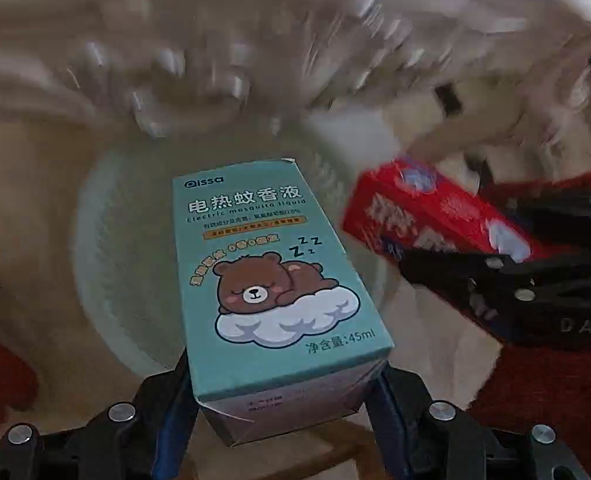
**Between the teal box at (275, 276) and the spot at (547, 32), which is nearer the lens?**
teal box at (275, 276)

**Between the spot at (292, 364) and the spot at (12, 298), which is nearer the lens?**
spot at (292, 364)

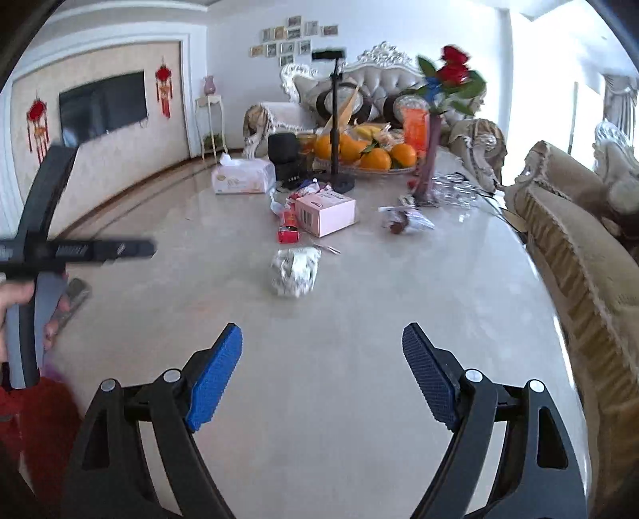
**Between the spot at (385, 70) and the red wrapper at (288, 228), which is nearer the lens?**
red wrapper at (288, 228)

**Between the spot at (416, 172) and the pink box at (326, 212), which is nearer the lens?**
pink box at (326, 212)

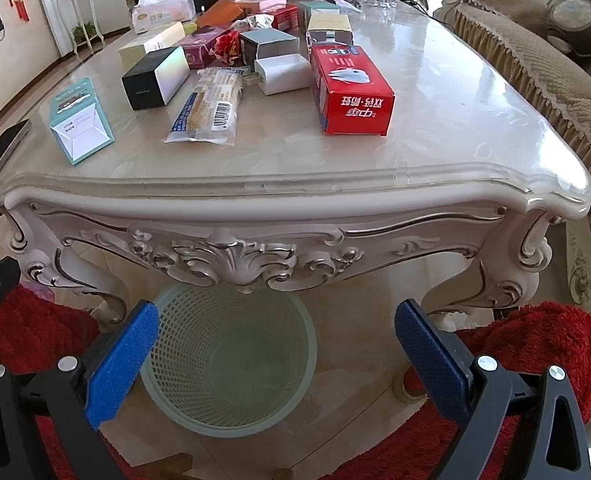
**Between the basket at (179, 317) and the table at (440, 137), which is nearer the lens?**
table

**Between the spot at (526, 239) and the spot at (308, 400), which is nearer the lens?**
spot at (526, 239)

